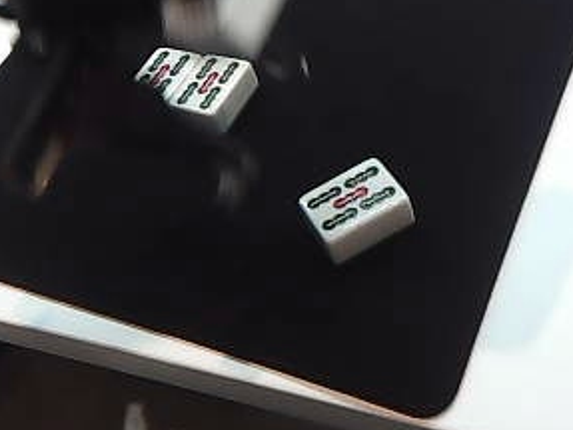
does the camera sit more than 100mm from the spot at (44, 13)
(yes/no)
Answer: Yes.
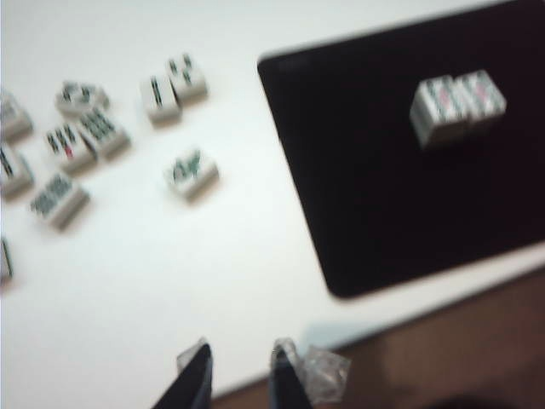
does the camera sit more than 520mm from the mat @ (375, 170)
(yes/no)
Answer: No.
